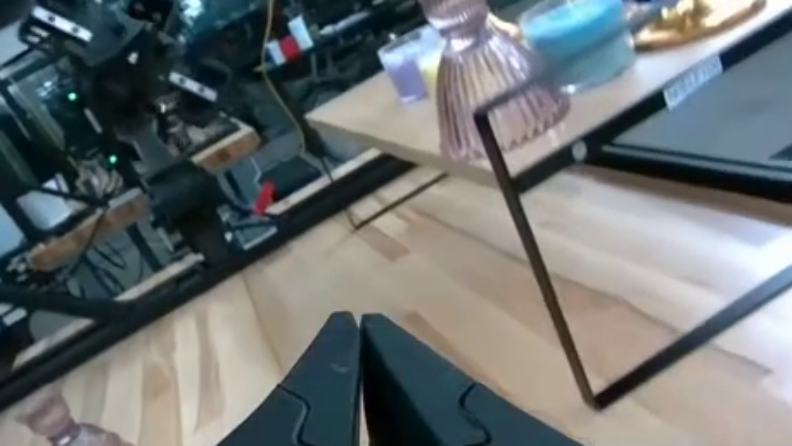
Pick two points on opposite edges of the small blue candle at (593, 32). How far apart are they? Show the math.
Real size ~ 4.6 cm
Opposite edges: (541, 56), (624, 18)
Size in the image = sqrt((624 - 541)**2 + (56 - 18)**2) = 91 px
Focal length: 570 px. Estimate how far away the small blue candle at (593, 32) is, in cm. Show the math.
Distance = focal length * real size / size in the image = 570 * 4.6 / 91 = 28.8 cm
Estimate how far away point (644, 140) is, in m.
0.50
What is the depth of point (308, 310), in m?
0.56
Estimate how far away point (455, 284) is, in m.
0.47
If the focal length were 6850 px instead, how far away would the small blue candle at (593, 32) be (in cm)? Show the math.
Distance = focal length * real size / size in the image = 6850 * 4.6 / 91 = 346.3 cm
